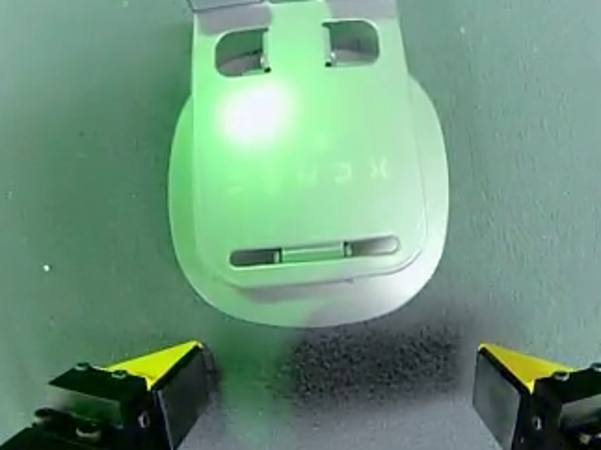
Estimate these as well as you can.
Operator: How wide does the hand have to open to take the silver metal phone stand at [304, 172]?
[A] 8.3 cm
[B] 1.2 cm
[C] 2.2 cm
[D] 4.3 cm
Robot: A
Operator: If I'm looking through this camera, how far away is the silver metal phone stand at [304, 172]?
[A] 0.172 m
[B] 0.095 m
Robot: B
